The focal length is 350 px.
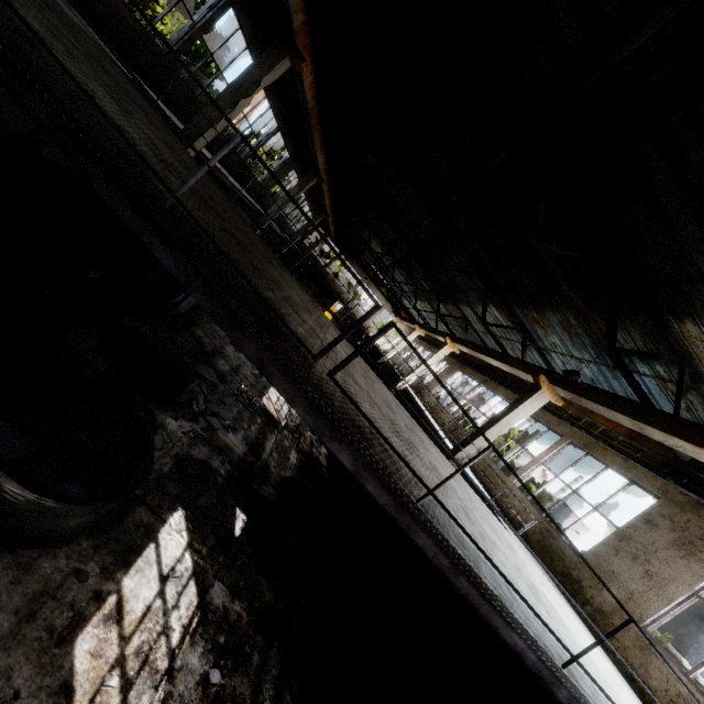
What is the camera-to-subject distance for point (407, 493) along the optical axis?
244 cm

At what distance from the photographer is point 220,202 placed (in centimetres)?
520

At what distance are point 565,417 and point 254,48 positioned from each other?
59.0 ft

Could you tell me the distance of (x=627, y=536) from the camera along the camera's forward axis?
29.4 feet

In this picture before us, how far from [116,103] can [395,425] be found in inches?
178

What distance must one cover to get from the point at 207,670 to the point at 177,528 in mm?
2003

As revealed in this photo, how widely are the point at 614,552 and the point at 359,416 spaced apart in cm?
996

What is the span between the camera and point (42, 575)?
3949 mm

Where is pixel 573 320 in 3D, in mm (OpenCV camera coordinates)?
(6882, -973, 10930)

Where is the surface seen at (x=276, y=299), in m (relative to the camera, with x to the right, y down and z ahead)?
(-0.74, -0.51, 3.44)

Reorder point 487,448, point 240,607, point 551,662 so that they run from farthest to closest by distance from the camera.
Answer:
point 240,607, point 551,662, point 487,448

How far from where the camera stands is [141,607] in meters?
4.57

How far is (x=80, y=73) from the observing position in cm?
304

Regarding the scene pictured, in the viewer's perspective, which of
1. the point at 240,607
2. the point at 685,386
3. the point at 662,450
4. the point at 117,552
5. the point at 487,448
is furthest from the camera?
the point at 662,450

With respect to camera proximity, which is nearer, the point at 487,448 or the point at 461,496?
the point at 487,448

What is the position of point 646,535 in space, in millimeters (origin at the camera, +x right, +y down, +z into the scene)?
(7269, 4524, 8695)

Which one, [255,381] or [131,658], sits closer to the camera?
[131,658]

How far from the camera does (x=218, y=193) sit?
235 inches

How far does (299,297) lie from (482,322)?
11113mm

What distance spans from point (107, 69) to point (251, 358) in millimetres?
5321

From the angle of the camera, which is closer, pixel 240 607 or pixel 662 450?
pixel 240 607

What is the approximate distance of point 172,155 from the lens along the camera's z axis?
4312 millimetres

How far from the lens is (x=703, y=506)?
837 cm
